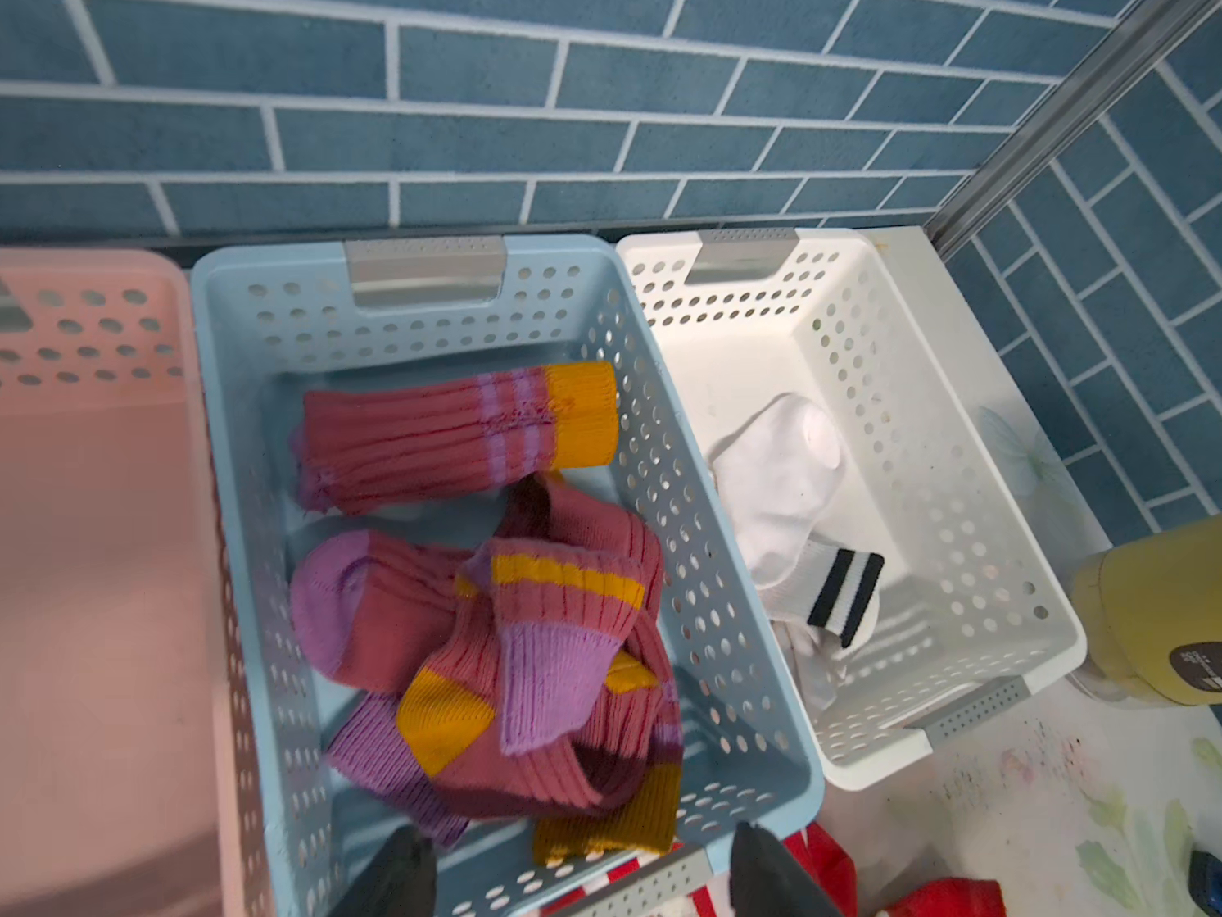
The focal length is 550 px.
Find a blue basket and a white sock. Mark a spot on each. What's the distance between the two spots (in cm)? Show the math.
Blue basket: at (382, 313), depth ≈ 28.7 cm
White sock: at (780, 467), depth ≈ 38.8 cm
Offset across the image ≈ 25.3 cm
Depth offset = 38.8 − 28.7 = 10.1 cm
Distance = √(offset across the image² + depth offset²) = √(25.3² + 10.1²) = 27.2 cm
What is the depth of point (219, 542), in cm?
21.0
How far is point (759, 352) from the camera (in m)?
0.432
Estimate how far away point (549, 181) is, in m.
0.376
